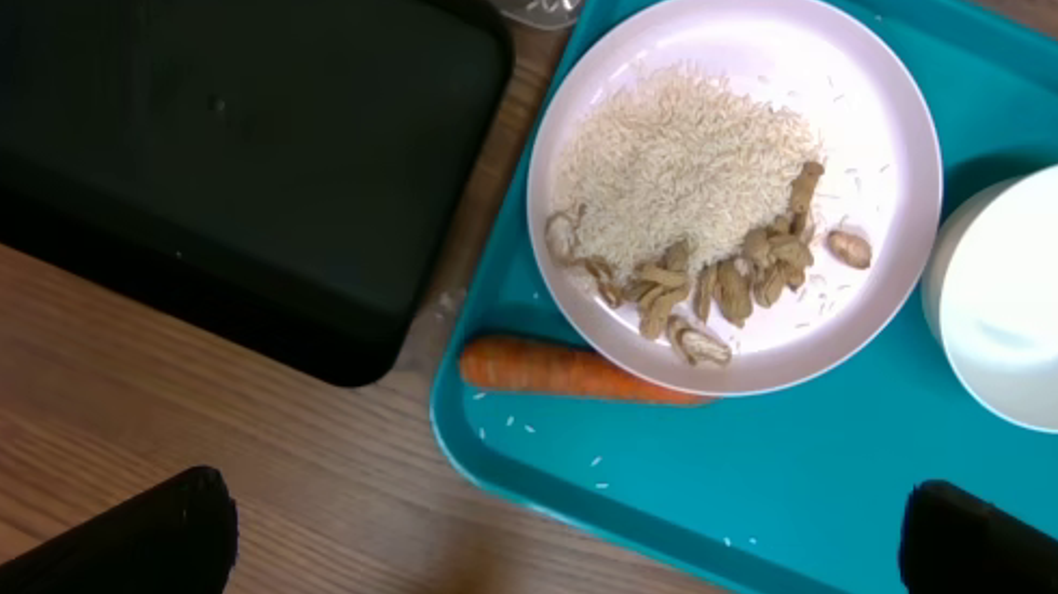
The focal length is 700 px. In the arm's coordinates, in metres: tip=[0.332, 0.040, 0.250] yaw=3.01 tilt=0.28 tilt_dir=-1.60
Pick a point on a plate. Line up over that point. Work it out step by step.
Plate: pixel (763, 37)
Going straight down, the gripper lands at: (584, 239)
Offset right in the image ≈ 0.078 m
Offset up in the image ≈ 0.093 m
Image right, in the arm's axes = (cos(yaw), sin(yaw)) = (cos(3.01), sin(3.01)) = (-0.991, 0.131)
Image up, in the arm's axes = (-sin(yaw), cos(yaw)) = (-0.131, -0.991)
Move = offset right × image right + offset up × image up = 0.078 × (-0.991, 0.131) + 0.093 × (-0.131, -0.991) = (-0.089, -0.082) m
Goal = tip + move = (0.332, 0.040) + (-0.089, -0.082) = (0.243, -0.042) m
Length of the move = √((-0.089)² + (-0.082)²) = 0.121 m
Already lined up (within 0.02 m)? 0.121 ≥ 0.02, so no
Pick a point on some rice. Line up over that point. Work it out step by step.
Rice: pixel (681, 160)
Going straight down, the gripper lands at: (584, 239)
Offset right in the image ≈ 0.045 m
Offset up in the image ≈ 0.037 m
Image right, in the arm's axes = (cos(yaw), sin(yaw)) = (cos(3.01), sin(3.01)) = (-0.991, 0.131)
Image up, in the arm's axes = (-sin(yaw), cos(yaw)) = (-0.131, -0.991)
Move = offset right × image right + offset up × image up = 0.045 × (-0.991, 0.131) + 0.037 × (-0.131, -0.991) = (-0.049, -0.031) m
Goal = tip + move = (0.332, 0.040) + (-0.049, -0.031) = (0.283, 0.009) m
Length of the move = √((-0.049)² + (-0.031)²) = 0.058 m
Already lined up (within 0.02 m)? 0.058 ≥ 0.02, so no
